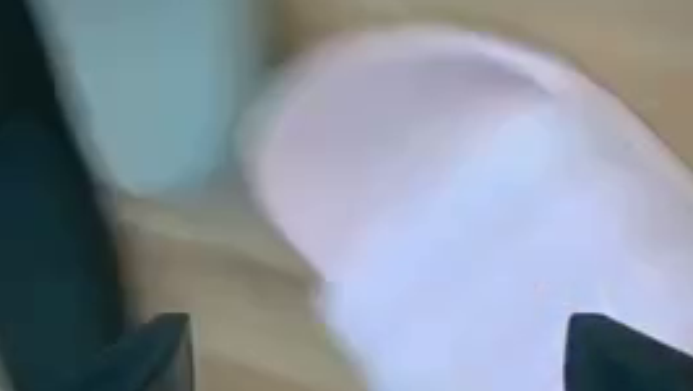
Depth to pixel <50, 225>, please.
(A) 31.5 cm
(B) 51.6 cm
(A)
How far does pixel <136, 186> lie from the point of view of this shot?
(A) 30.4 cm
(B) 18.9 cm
(A)
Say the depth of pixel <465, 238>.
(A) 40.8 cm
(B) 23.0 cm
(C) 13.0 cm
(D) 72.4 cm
(B)
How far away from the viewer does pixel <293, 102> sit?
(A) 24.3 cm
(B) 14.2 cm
(A)
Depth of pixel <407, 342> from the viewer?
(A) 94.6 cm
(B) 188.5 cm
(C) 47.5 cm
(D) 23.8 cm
(D)
